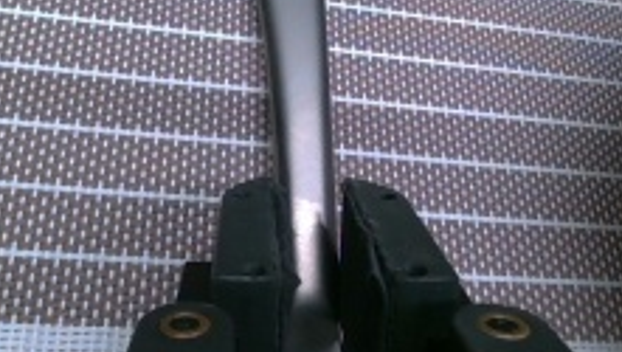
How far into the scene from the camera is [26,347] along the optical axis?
0.313 ft

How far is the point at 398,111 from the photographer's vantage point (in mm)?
136

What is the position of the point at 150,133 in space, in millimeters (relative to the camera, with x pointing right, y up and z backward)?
(-31, 8, -118)

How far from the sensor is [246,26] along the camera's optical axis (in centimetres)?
13.5

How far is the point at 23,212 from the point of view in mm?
104

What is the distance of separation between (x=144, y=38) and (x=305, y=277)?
2.55 inches

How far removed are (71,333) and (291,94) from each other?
0.182 feet

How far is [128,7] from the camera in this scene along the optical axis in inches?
5.06

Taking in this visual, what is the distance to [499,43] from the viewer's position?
6.00 inches

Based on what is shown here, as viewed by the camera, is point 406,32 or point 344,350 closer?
point 344,350

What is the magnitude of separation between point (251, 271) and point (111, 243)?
0.139ft

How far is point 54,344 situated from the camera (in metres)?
0.097

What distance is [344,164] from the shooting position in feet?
0.391

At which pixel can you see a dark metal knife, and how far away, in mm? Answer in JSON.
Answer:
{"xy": [291, 35], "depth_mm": 116}

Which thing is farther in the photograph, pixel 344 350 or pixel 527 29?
pixel 527 29

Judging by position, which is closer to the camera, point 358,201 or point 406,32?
point 358,201

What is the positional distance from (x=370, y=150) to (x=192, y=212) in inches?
1.57

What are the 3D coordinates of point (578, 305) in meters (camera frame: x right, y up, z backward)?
(0.054, -0.026, -0.127)
